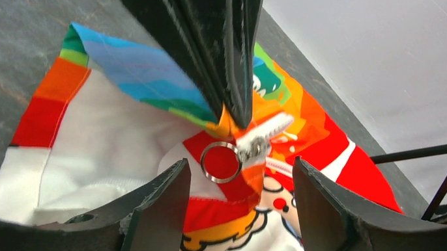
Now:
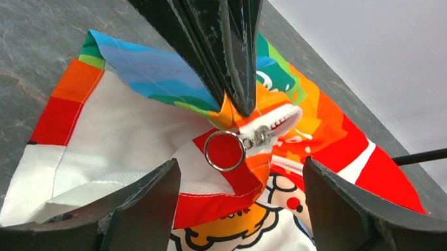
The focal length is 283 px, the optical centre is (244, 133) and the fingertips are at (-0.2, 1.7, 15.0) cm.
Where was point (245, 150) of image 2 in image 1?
[241, 162]
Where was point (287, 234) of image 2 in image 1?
[276, 235]
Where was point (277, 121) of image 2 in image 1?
[272, 132]
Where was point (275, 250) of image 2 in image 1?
out of view
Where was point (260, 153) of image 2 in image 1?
[256, 164]
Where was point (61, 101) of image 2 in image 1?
[44, 101]
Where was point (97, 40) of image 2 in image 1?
[80, 35]
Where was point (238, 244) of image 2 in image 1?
[229, 246]
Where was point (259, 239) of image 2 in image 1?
[249, 241]
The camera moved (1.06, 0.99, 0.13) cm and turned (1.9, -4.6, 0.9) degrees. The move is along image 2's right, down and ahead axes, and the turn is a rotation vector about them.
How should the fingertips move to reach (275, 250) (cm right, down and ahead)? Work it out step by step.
Match in image 1: out of view, so can't triangulate
Estimated depth ≈ 20.2 cm
Right of the camera = (x − centre x) × depth ÷ focal length = (275 − 244) × 20.2 ÷ 283 = 2.2 cm
Down from the camera = (y − centre y) × depth ÷ focal length = (250 − 133) × 20.2 ÷ 283 = 8.4 cm
Offset = (right, down, depth) − fingertips = (2.2, 8.4, 20.2) − (-0.2, 1.7, 15.0) = (2.4, 6.7, 5.2) cm
Is that point where the fingertips would close? no
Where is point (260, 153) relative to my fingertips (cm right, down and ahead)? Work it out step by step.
Match in image 1: (256, 164)
Lens distortion: small
Without the rotation = (256, 164) rotated by (-1.9, 4.6, -0.9) degrees = (280, 173)
Shift in x = 280 − 260 = 20 px
Pixels from centre = 280 − 244 = 36 px
Depth = (focal length × move right − pixels from centre × move ahead) ÷ shift = (283 × 1.06 − 36 × 0.13) ÷ 20 = (299.98 − 4.68) ÷ 20 = 295.3 ÷ 20 = 14.8 cm
Right of the camera = (x − centre x) × depth ÷ focal length = (260 − 244) × 14.8 ÷ 283 = 0.8 cm
Down from the camera = (y − centre y) × depth ÷ focal length = (153 − 133) × 14.8 ÷ 283 = 1.0 cm
Offset = (right, down, depth) − fingertips = (0.8, 1.0, 14.8) − (-0.2, 1.7, 15.0) = (1.0, -0.7, -0.2) cm
Is that point where the fingertips would close? yes
